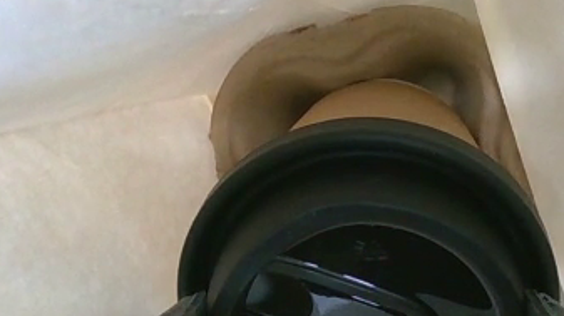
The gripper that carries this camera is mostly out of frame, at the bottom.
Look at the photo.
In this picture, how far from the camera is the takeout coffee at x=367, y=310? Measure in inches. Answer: roughly 5.9 in
